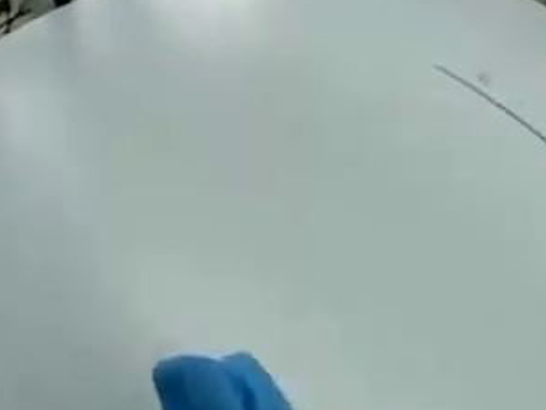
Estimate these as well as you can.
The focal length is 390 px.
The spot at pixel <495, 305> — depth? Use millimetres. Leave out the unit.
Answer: 164
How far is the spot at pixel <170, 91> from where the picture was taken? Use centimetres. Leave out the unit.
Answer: 27.0
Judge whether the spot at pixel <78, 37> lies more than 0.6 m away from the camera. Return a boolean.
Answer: False
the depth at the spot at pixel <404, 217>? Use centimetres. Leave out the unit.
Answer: 19.6
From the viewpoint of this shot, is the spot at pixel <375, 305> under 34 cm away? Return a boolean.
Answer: True
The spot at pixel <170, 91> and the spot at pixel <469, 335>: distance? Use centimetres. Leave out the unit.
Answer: 24.3
